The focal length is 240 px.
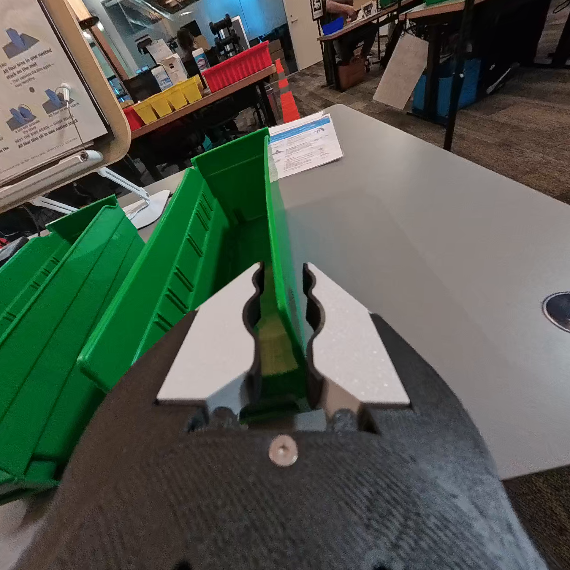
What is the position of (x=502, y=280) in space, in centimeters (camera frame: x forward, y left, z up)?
(17.9, -16.3, 0.3)

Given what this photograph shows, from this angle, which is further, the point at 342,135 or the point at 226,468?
the point at 342,135

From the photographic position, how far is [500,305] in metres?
0.168

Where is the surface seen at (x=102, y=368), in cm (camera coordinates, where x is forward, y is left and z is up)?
(11.5, 8.8, -4.0)

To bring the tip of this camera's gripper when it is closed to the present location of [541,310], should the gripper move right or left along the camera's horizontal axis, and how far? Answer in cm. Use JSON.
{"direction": "right", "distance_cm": 16.8}

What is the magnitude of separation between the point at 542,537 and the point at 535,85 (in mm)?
2835

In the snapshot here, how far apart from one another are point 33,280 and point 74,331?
0.134 m

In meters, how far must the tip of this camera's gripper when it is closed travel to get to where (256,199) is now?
0.219

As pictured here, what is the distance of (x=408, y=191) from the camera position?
0.939 ft

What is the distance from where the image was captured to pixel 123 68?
487.3cm

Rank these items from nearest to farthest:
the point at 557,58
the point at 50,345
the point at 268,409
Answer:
the point at 268,409 → the point at 50,345 → the point at 557,58

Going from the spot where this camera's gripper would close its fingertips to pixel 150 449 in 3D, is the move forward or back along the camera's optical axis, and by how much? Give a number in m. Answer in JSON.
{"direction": "back", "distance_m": 0.099}

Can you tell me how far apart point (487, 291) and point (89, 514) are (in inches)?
9.08

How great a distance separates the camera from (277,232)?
0.146m

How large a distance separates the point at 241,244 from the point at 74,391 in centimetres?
22.0

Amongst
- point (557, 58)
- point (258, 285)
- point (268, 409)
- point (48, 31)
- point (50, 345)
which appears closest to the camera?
point (258, 285)

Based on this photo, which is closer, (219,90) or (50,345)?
(50,345)

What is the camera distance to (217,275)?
0.255 meters

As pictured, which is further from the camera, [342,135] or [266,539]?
[342,135]

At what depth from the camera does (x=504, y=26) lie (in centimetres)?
175.9

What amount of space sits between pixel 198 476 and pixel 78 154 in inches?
19.77

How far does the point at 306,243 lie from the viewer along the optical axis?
282 millimetres

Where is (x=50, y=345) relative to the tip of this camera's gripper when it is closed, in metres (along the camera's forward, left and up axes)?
(0.025, 0.174, -0.059)

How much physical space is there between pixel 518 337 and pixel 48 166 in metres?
0.621

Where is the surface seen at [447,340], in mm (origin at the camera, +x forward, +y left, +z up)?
(163, -111, -38)

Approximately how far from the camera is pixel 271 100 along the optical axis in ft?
11.227

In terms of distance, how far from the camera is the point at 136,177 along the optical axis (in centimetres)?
197.5
